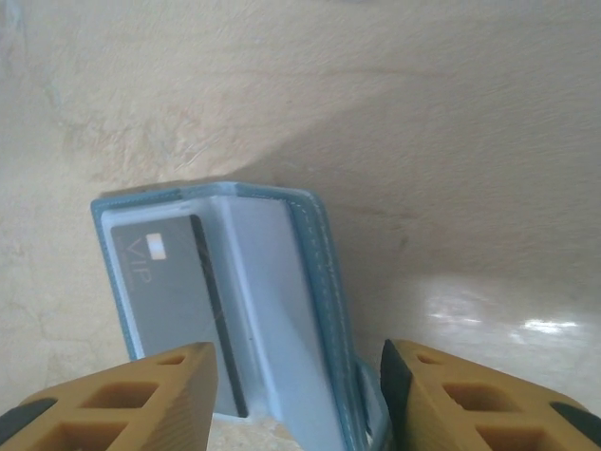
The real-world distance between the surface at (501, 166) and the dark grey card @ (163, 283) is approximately 13.2 cm.
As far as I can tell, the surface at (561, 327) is 10.9 cm from the camera.
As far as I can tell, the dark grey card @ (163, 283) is 15.6 cm from the camera.
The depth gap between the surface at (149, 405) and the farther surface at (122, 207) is 10.5 cm.
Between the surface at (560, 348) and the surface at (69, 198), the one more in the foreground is the surface at (560, 348).
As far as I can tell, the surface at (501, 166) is 10.6 cm from the camera.
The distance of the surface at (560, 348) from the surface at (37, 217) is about 25.1 cm.
